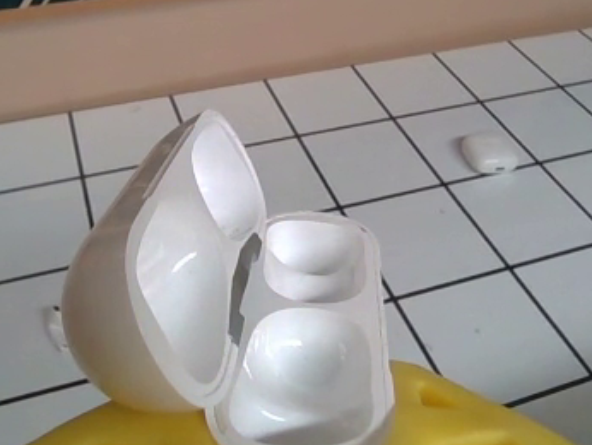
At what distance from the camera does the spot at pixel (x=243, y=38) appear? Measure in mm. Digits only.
665
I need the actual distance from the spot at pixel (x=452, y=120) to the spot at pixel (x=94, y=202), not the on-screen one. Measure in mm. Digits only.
349
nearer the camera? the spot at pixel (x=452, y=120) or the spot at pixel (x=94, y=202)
spot at pixel (x=94, y=202)
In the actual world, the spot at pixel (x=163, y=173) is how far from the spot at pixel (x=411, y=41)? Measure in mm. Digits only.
706
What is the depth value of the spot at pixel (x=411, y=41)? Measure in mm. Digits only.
749
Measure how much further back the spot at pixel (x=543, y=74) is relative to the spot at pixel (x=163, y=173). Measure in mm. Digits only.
648
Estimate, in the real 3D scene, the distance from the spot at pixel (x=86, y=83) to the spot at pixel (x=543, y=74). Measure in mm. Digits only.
482
